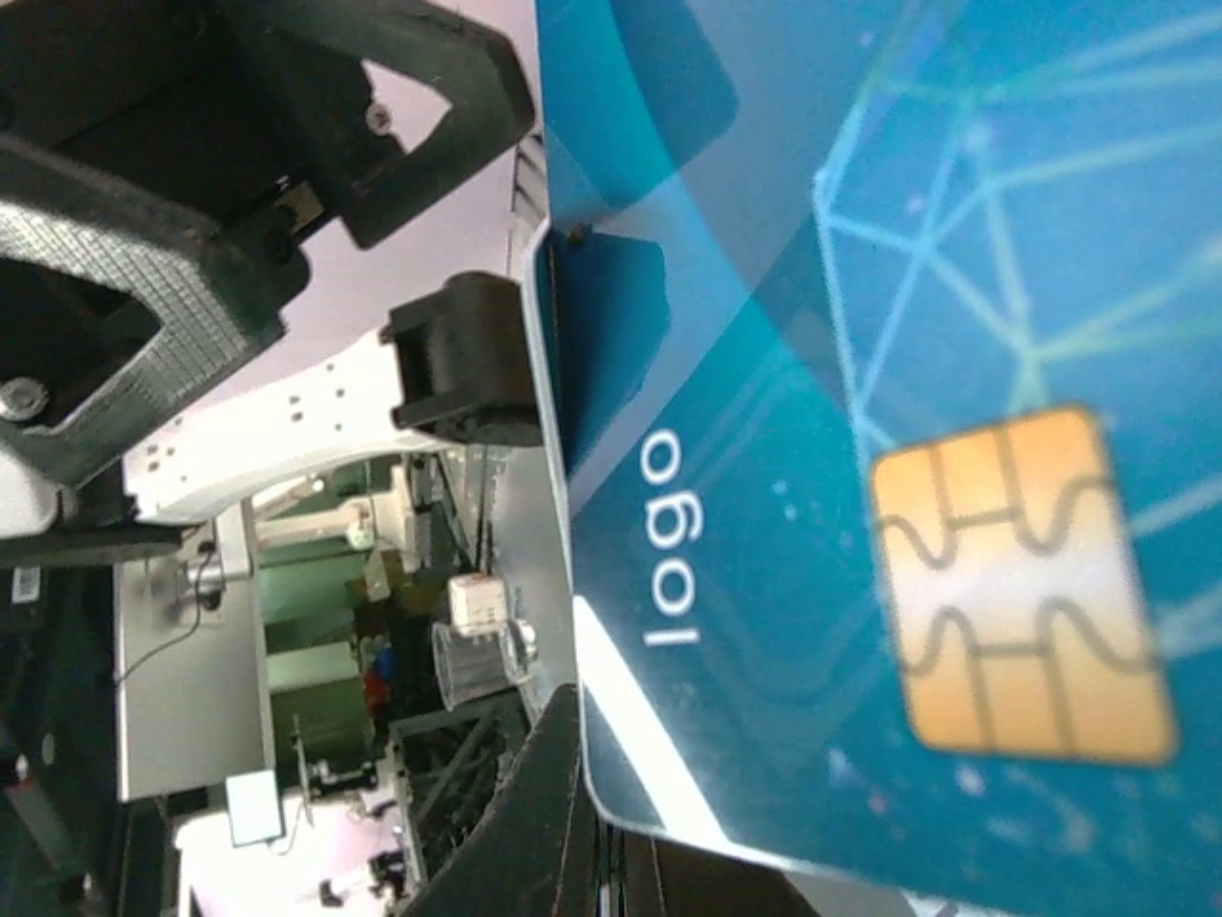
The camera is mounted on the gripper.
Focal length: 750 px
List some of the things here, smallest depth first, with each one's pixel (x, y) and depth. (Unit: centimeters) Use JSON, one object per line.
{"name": "clear plastic cup", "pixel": [466, 667], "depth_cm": 78.3}
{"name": "white box", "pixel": [478, 602], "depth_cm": 85.6}

